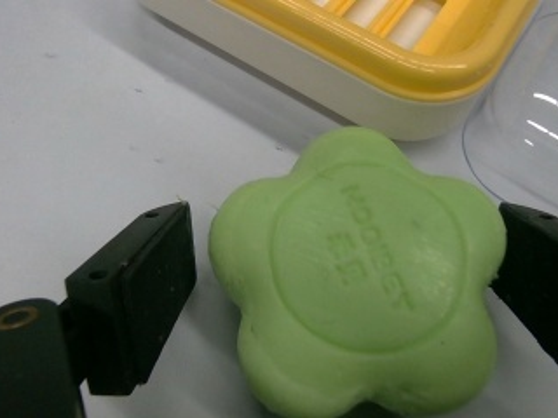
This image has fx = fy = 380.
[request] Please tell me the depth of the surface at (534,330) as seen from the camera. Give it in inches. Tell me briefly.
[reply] Roughly 3.0 inches.
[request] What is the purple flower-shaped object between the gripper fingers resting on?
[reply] The flower-shaped object is green, not purple, and it rests on a pale grey surface.
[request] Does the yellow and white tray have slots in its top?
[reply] Yes, its yellow top has slots in it.
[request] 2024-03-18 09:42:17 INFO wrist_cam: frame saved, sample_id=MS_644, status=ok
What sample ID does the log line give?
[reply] MS_644
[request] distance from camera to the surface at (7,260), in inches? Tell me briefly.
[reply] Maybe 4.4 inches.
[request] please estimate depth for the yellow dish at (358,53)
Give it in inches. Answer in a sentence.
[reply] That's 3.7 inches.
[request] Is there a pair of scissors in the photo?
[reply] No, there isn't.
